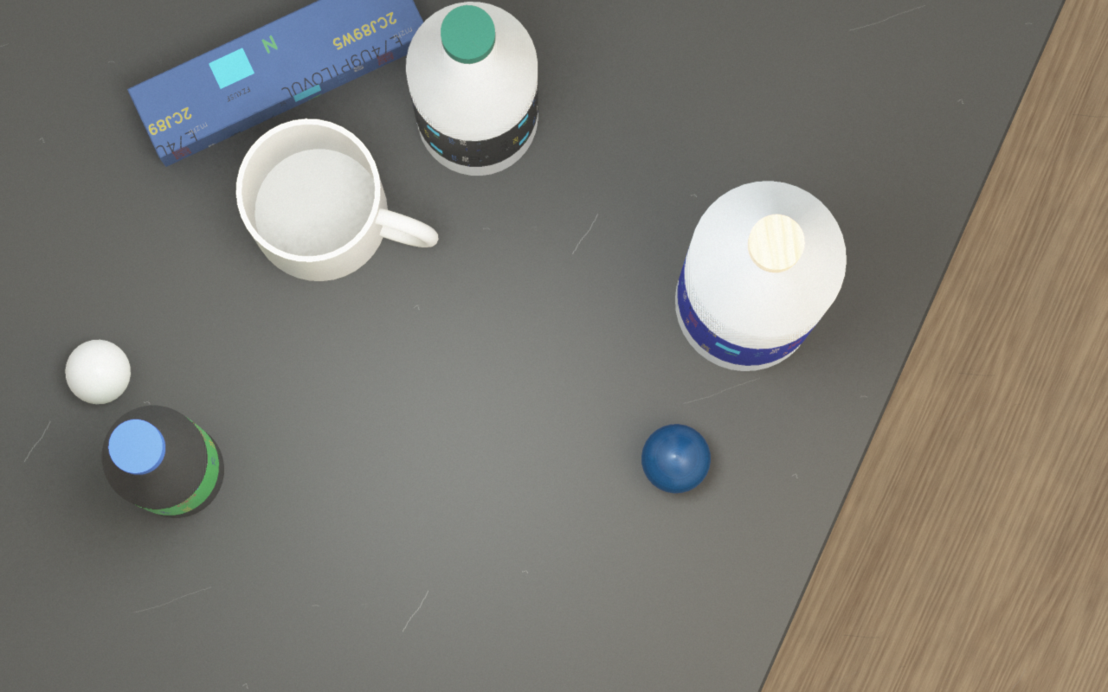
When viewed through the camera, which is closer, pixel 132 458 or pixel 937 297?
pixel 132 458

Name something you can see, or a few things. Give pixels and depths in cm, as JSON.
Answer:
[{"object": "box", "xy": [271, 72], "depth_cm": 229.7}, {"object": "bottle", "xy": [759, 275], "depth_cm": 204.2}]

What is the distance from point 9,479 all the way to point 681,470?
0.417 metres

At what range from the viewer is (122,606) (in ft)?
7.571

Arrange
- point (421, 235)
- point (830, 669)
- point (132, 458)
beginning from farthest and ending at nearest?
point (830, 669) > point (421, 235) > point (132, 458)

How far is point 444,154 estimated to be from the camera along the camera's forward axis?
2275mm

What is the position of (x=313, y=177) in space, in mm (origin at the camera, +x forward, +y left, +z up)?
(2328, 150, 105)

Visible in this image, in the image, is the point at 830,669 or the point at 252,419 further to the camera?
the point at 830,669

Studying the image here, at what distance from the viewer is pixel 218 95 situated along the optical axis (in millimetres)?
2296

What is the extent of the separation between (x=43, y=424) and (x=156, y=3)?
0.274 meters

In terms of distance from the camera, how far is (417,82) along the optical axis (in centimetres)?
213.8

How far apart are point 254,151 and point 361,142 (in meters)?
0.064

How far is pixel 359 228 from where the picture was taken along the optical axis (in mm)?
2325

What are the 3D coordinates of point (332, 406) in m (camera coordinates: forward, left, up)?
(2.319, 0.138, -0.038)

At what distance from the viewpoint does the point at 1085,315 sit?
3236 mm

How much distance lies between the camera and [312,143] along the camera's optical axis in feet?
7.559

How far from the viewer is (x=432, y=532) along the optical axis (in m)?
2.312

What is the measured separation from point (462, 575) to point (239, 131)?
1.018 feet
